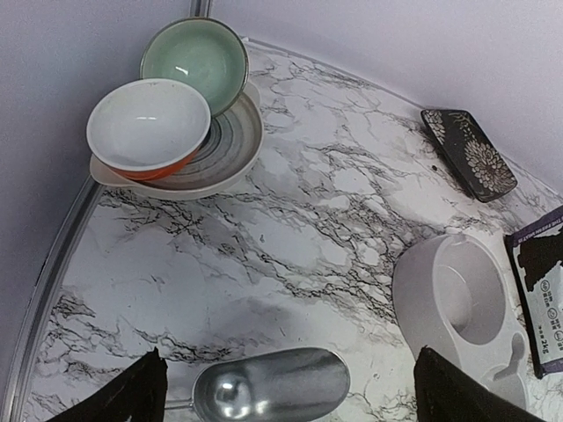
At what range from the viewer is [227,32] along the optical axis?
27.3 centimetres

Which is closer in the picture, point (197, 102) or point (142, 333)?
point (142, 333)

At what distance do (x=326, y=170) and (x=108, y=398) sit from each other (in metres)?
0.330

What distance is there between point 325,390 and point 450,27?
560 millimetres

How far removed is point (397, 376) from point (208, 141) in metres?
0.322

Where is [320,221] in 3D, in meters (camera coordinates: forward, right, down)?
(0.320, 0.036, 0.006)

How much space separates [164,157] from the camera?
26.8 centimetres

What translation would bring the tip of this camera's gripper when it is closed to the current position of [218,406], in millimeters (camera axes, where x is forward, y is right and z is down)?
(103, -54, 95)

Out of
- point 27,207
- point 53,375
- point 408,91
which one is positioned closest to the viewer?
point 53,375

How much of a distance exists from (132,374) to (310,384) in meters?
0.146

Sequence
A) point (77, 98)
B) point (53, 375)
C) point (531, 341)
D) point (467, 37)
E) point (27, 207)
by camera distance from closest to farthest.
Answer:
1. point (53, 375)
2. point (27, 207)
3. point (77, 98)
4. point (531, 341)
5. point (467, 37)

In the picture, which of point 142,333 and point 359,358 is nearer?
point 142,333

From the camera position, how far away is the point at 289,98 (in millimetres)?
405

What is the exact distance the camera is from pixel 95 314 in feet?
0.697

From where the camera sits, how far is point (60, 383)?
0.569ft

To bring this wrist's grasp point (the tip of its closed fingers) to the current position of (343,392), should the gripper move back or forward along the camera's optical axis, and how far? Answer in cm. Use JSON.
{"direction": "forward", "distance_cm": 9.0}

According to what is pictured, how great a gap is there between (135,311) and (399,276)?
0.872 feet

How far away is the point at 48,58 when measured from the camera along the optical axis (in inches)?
6.68

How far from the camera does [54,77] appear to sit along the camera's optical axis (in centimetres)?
18.7

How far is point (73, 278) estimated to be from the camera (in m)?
0.219

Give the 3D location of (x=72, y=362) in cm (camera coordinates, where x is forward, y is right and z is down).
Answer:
(18.6, -18.3, 12.4)

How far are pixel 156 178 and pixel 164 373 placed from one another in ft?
0.628

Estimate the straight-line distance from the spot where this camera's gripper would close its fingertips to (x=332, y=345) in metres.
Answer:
0.185

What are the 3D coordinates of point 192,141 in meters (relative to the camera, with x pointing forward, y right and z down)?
(0.257, -0.087, -0.068)

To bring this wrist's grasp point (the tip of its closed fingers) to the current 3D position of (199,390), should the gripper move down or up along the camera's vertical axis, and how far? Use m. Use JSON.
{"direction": "down", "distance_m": 0.080}

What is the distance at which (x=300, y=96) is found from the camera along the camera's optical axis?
0.414 meters

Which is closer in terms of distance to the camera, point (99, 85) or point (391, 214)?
point (99, 85)
